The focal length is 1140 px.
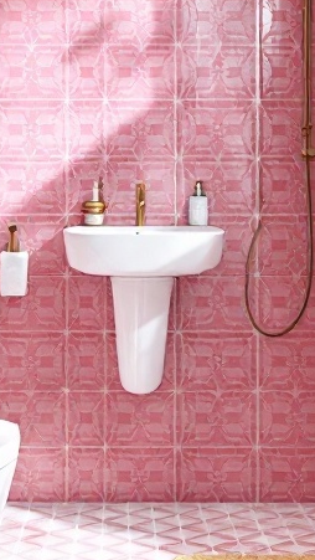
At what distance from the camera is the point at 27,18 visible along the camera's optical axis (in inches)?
149

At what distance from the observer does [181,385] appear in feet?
12.9

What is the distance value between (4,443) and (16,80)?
1452 millimetres

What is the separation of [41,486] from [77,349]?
1.58 feet

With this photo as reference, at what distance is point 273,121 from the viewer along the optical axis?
3870 millimetres

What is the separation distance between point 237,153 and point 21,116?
2.43ft

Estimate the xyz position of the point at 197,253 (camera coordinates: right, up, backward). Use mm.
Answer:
(124, 82, -3552)

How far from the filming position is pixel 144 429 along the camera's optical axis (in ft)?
12.9

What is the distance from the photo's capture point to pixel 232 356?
394cm

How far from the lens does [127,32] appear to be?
381 centimetres

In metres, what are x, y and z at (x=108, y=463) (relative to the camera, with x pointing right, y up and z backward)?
(-0.17, -0.62, -3.94)

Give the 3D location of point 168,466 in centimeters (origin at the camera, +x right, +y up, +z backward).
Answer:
(3, -63, -395)

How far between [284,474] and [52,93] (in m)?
1.51

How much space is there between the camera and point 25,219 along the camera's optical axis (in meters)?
3.85

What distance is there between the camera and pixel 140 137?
384cm

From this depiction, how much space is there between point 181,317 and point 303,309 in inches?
16.0

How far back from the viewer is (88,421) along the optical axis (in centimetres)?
392

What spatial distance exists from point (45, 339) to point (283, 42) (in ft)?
4.22
